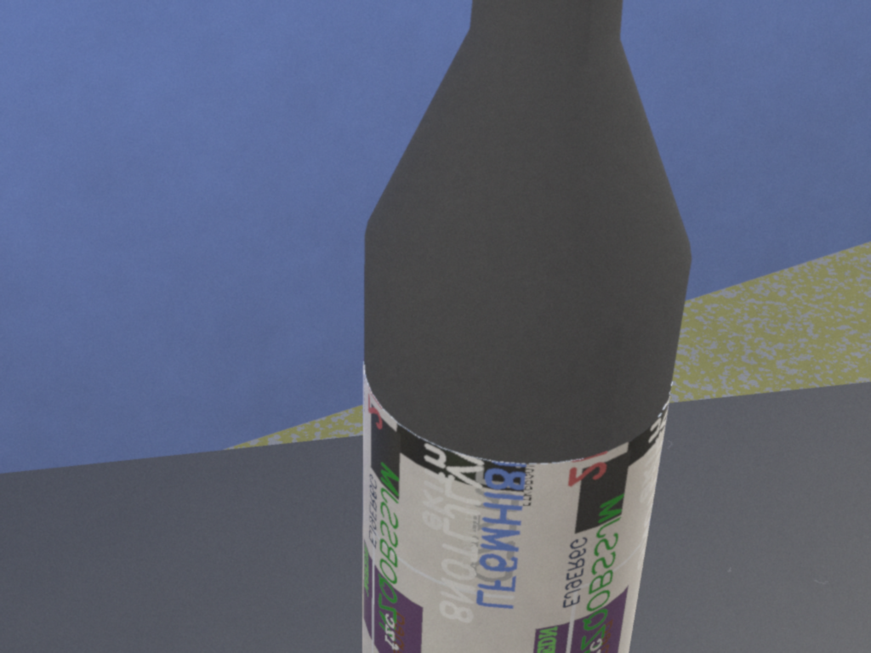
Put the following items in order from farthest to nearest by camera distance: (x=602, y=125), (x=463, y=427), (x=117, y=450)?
(x=117, y=450) > (x=463, y=427) > (x=602, y=125)

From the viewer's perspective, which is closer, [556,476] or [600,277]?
[600,277]

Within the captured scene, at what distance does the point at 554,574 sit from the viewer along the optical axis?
342mm

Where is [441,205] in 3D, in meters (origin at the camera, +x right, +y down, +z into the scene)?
(0.001, -0.026, 0.302)

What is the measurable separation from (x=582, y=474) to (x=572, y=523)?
15 millimetres

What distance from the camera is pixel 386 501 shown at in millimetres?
349

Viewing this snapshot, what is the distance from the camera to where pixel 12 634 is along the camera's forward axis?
47.0cm

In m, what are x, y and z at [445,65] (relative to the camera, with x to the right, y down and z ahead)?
(0.006, -0.158, 0.860)

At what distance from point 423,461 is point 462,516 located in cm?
1.6

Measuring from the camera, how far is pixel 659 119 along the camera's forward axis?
977 millimetres

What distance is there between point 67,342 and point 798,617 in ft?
1.601

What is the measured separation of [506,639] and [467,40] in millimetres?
149

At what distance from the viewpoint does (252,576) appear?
0.496m

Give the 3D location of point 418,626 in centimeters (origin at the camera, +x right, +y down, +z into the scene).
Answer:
(-0.4, 7.6, 36.1)

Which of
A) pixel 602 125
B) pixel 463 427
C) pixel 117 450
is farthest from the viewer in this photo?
pixel 117 450

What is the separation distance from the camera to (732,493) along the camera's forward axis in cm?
54.0

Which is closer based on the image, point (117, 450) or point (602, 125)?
point (602, 125)

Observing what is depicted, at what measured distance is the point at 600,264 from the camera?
299mm

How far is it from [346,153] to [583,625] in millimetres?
539

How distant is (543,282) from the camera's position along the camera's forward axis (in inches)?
11.70

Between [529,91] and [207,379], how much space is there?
0.633 metres

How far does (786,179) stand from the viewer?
1079mm

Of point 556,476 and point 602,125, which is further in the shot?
point 556,476
